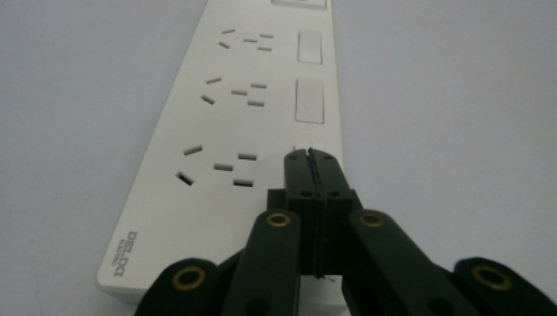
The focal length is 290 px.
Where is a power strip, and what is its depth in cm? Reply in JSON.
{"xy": [217, 138], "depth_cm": 12.7}
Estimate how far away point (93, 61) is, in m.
0.184
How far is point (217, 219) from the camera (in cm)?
8.9
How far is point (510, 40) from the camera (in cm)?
23.8
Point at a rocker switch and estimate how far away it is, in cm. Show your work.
Location: (310, 100)
Endpoints: (296, 100), (323, 100)
Size in pixels = 323 - 296 = 27 px
Actual size ≈ 1.4 cm
Distance = focal length · actual size / size in pixels = 290 · 1.4 / 27 = 15.0 cm
